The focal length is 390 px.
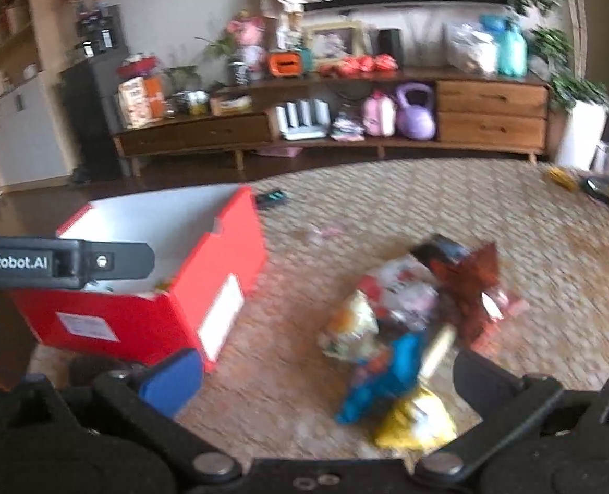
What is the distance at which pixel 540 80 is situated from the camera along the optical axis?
1.394 metres

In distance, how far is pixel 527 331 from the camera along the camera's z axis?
0.337m

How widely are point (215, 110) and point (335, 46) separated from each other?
73.8cm

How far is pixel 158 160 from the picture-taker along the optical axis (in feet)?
8.701

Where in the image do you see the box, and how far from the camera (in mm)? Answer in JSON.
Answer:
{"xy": [146, 324], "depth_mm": 330}

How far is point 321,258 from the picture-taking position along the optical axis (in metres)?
0.503

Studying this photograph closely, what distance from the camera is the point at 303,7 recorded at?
177.8 centimetres

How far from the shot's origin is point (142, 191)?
2.253 metres

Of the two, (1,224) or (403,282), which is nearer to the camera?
(403,282)

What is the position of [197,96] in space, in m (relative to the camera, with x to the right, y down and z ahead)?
(-0.639, -0.890, 2.110)

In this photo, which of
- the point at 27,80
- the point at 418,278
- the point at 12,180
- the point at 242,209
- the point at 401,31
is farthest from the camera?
the point at 12,180

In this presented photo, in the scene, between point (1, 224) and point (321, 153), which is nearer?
point (321, 153)

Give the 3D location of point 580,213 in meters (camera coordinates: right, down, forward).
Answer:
(0.425, -0.056, 0.491)

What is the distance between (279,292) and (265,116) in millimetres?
1659

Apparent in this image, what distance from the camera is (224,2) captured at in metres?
1.943

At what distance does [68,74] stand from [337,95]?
189.8cm

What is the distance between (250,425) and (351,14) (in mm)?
2051

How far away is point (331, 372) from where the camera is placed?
13.65 inches
